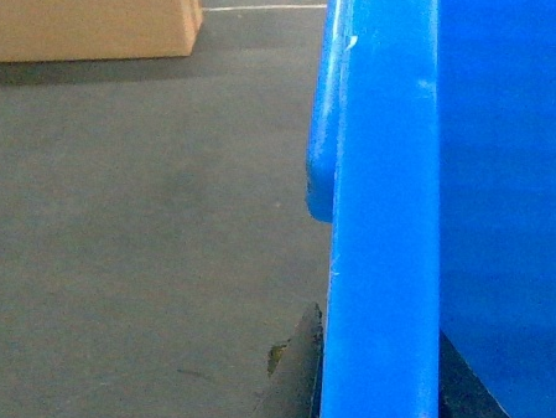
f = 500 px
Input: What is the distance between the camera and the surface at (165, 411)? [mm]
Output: 403 millimeters
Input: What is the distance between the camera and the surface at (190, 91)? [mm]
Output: 935 millimeters
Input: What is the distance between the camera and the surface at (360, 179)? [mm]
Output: 71 millimeters
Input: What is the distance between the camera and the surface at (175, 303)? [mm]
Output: 500 millimeters
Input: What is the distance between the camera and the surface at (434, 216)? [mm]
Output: 69 millimeters
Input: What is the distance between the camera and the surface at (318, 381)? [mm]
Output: 80 millimeters
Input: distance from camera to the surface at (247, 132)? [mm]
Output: 788 millimeters
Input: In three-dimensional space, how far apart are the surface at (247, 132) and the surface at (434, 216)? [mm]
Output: 732 millimeters
